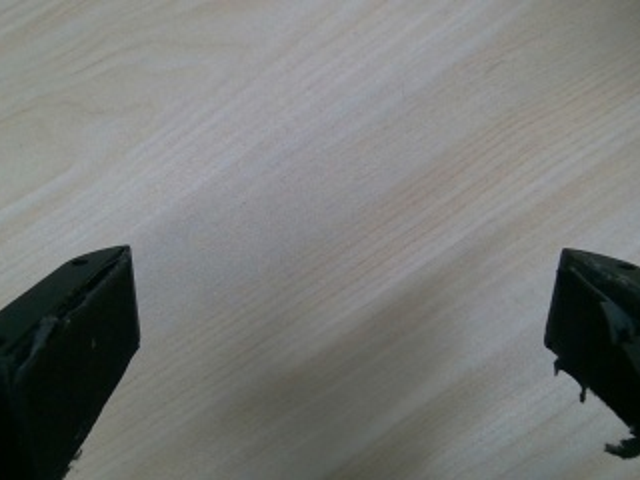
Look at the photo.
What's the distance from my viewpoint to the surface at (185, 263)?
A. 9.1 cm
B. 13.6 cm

B

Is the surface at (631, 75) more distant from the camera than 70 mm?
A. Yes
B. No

A

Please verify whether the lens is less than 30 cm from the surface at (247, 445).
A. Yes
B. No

A

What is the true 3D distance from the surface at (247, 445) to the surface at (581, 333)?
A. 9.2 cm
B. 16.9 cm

A

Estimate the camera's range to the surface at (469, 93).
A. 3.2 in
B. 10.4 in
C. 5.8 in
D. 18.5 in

C

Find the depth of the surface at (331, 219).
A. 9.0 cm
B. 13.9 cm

B

